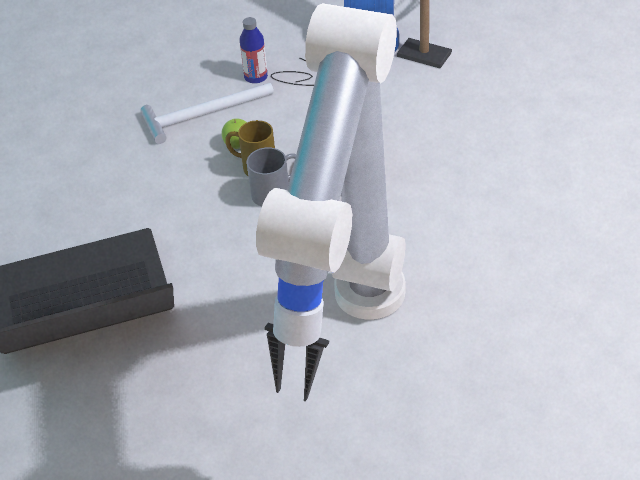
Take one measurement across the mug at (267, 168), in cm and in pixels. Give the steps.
Real size ≈ 12.0 cm
Edge pixels: (259, 205), (273, 148)
Size in pixels = √((273 − 259)² + (205 − 148)²) = 59 px
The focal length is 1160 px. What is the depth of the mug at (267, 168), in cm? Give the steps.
Distance from the camera = focal length × real size ÷ size in pixels = 1160 × 12.0 ÷ 59 = 235.9 cm
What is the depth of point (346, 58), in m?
1.673
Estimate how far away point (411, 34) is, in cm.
274.0
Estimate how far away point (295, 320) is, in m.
1.694
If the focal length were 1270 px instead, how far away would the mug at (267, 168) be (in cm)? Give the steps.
Distance from the camera = focal length × real size ÷ size in pixels = 1270 × 12.0 ÷ 59 = 258.3 cm
